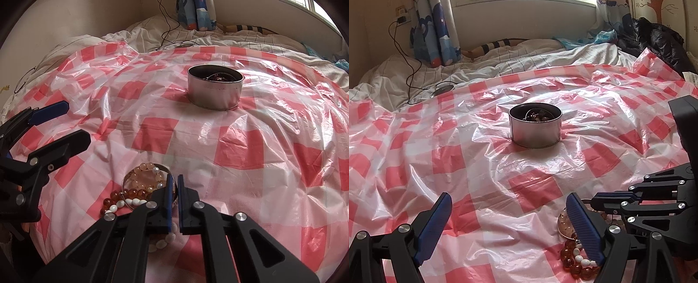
Question: Guess how far the rumpled white duvet at (x=498, y=64) is from the lens. No need to be exact.
Answer: 75 cm

Question: What is the true 3D distance from the round metal tin at (x=535, y=134) to the rumpled white duvet at (x=498, y=64)? No need to be exact.
Answer: 61 cm

Question: What's the camera-distance offset of the round metal tin at (x=535, y=134) beyond the surface at (x=634, y=190)? No need to be exact.
Answer: 13 cm

Question: how far away is the surface at (x=502, y=128) from the camera in this shot
No need to be exact.
Answer: 34 cm

